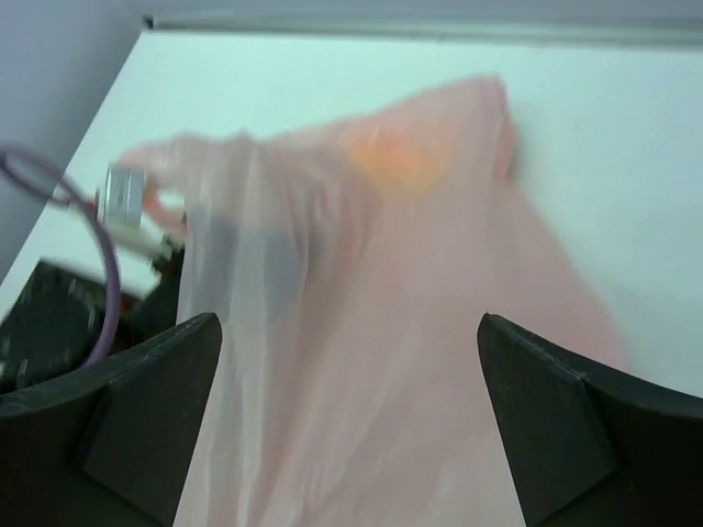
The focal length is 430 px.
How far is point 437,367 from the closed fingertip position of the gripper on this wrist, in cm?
22.3

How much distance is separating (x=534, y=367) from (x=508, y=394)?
0.021m

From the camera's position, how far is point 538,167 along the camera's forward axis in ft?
1.239

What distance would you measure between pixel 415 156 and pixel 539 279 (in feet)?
0.546

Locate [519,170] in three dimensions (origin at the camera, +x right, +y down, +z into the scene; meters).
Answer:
(0.152, -0.081, 0.383)

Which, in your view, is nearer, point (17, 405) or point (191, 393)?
point (17, 405)

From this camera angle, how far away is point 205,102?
55.7 cm

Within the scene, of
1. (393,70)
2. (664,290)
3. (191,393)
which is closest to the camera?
(191,393)

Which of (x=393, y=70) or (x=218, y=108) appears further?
(x=218, y=108)

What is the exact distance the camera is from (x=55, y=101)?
0.648 metres

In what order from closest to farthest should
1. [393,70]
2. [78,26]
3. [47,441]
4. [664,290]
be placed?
[47,441] < [664,290] < [393,70] < [78,26]

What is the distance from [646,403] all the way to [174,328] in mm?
114

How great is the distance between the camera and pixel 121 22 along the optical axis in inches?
27.61

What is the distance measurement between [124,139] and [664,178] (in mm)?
621

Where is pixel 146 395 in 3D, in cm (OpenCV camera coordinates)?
(-4.5, 3.0, 9.7)

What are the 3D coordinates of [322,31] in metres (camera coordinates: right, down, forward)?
(-0.031, -0.282, 0.527)

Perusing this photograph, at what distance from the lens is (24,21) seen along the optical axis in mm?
590

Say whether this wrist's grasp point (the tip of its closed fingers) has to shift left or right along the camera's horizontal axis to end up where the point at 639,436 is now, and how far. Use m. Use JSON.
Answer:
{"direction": "right", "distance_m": 0.045}

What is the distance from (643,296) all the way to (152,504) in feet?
1.120

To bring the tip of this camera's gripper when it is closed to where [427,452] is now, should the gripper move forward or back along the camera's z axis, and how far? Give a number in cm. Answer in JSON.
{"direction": "forward", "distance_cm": 18.1}

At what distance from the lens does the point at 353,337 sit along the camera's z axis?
38.2 centimetres

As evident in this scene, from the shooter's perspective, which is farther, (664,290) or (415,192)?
(415,192)

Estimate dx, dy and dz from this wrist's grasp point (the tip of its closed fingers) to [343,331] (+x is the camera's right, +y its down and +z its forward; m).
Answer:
(-0.004, 0.041, 0.238)

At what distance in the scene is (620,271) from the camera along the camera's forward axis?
0.326m

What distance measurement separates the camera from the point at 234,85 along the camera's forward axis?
21.64 inches

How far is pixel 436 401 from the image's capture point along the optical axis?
0.341m
